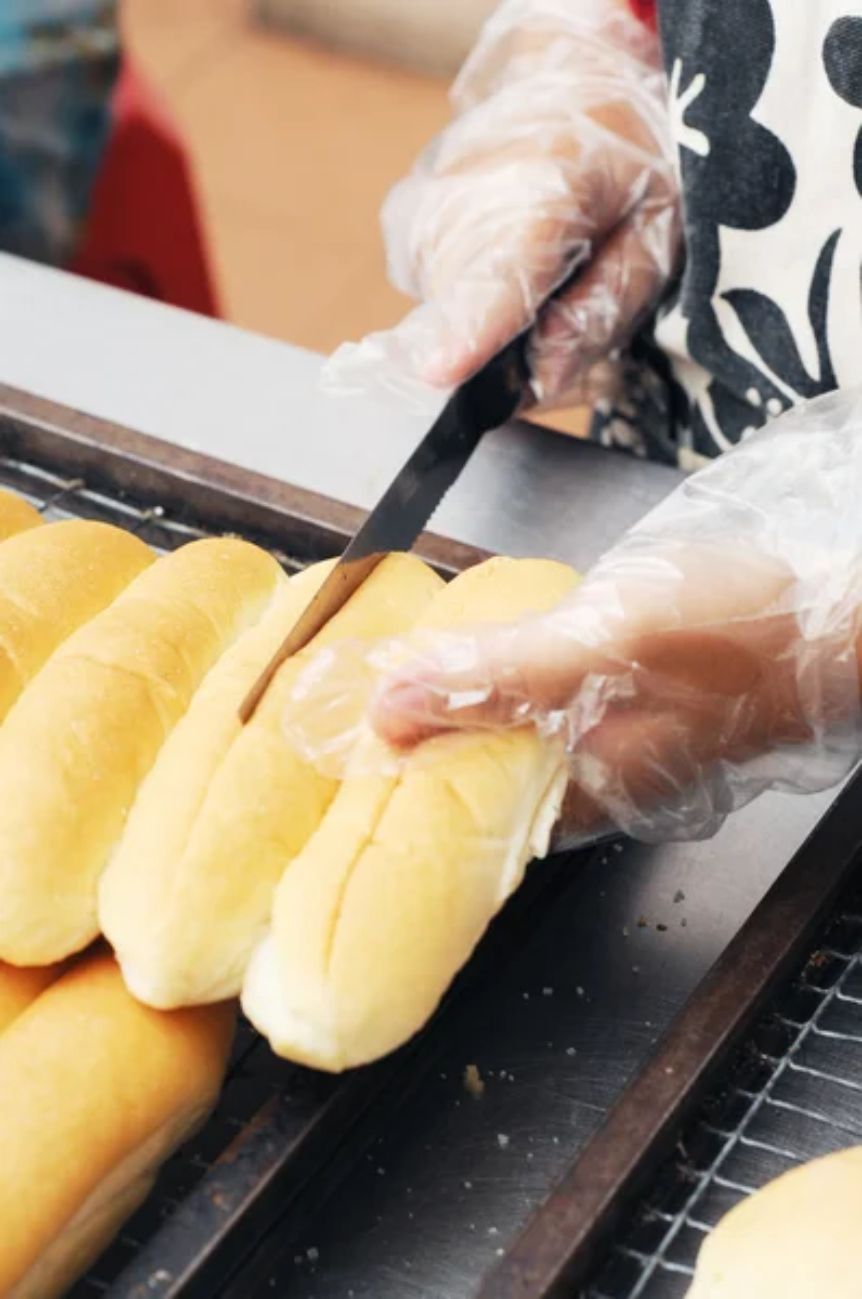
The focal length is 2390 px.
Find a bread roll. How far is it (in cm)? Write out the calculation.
Pixel: (408, 867)
Opposite edges: (304, 1061), (568, 572)
Apparent span = √((568 − 304)² + (1061 − 572)²) = 556 px
Real span ≈ 14.2 cm
Depth = focal length × real span / apparent span = 2390 × 14.2 / 556 = 61.0 cm
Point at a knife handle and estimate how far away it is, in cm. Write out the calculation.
Pixel: (497, 388)
Opposite edges: (471, 427), (529, 332)
Apparent span = √((529 − 471)² + (427 − 332)²) = 111 px
Real span ≈ 3.8 cm
Depth = focal length × real span / apparent span = 2390 × 3.8 / 111 = 81.8 cm
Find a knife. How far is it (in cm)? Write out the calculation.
Pixel: (410, 499)
Opposite edges: (241, 719), (523, 334)
Apparent span = √((523 − 241)² + (719 − 334)²) = 477 px
Real span ≈ 14.6 cm
Depth = focal length × real span / apparent span = 2390 × 14.6 / 477 = 73.2 cm
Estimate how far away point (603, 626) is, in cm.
63.4
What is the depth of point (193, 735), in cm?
64.0
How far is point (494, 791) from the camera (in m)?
0.627
